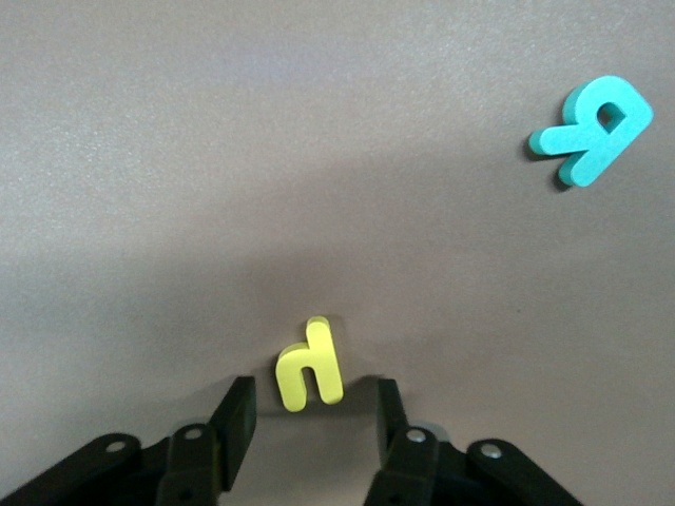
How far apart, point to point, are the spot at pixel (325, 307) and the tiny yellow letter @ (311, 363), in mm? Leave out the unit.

21

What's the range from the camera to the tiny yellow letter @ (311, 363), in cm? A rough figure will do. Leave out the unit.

15

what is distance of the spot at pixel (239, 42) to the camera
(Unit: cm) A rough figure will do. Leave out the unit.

13

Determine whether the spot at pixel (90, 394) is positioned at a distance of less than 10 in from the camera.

yes

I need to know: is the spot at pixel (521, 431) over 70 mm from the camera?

yes

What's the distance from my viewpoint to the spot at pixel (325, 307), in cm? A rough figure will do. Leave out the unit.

16

